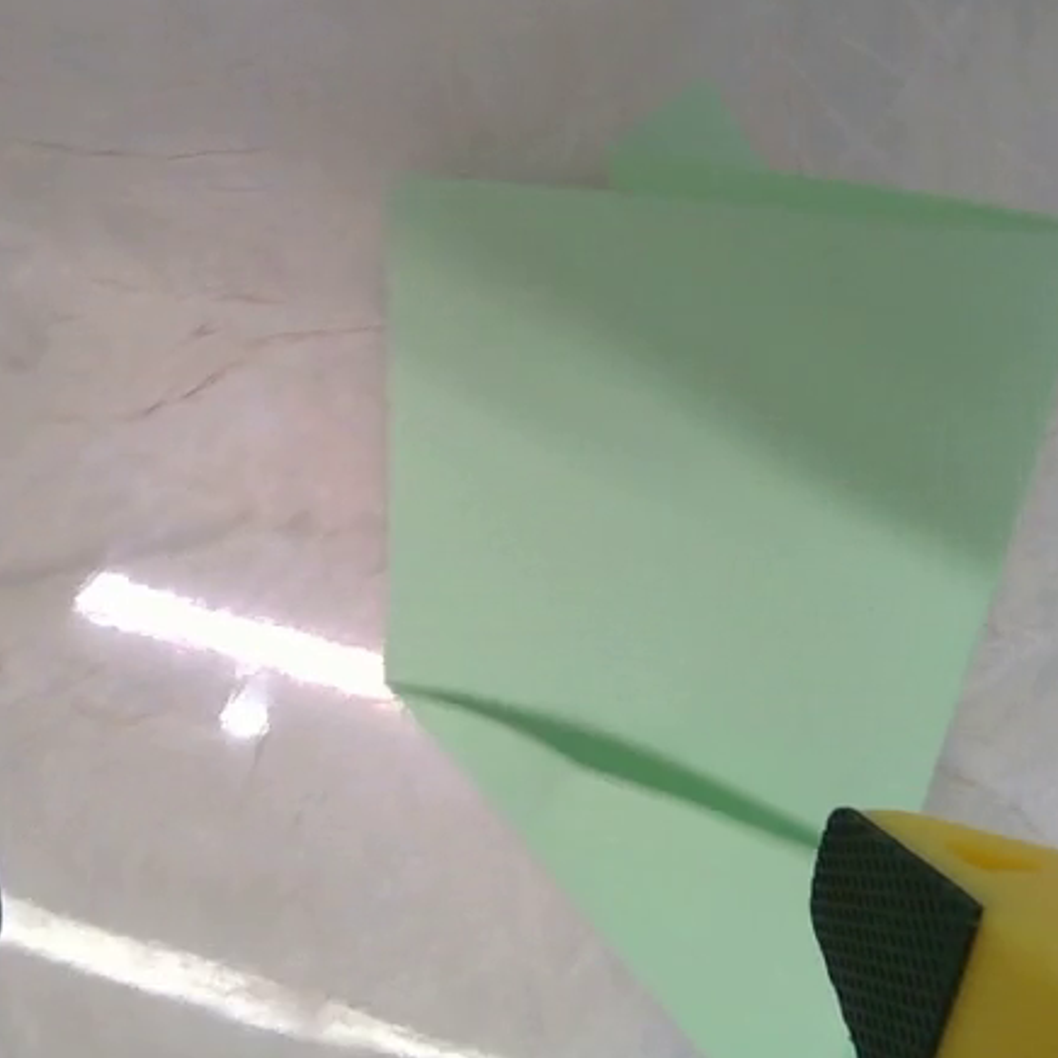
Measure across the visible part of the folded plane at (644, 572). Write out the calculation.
Actual size ≈ 11.2 cm
Edges: (392, 494), (966, 673)
Size in pixels = √((966 − 392)² + (673 − 494)²) = 601 px
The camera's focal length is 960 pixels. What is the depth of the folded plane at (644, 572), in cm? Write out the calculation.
Depth = focal length × actual size ÷ size in pixels = 960 × 11.2 ÷ 601 = 17.9 cm
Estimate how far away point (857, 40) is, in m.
0.152
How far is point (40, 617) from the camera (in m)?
0.201
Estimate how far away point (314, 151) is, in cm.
16.8
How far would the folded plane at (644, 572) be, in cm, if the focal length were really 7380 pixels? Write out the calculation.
Depth = focal length × actual size ÷ size in pixels = 7380 × 11.2 ÷ 601 = 137.5 cm
